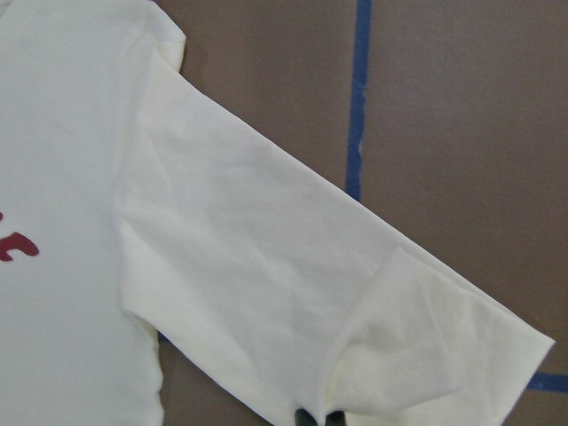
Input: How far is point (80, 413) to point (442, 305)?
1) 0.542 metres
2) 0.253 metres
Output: 2)
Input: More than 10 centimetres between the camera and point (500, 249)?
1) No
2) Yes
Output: 2)
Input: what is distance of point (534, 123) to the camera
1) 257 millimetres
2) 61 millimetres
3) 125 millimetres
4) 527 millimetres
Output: 1)
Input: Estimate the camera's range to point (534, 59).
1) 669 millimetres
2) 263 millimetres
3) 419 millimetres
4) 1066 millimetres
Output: 2)
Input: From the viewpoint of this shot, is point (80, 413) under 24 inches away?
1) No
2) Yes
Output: 2)
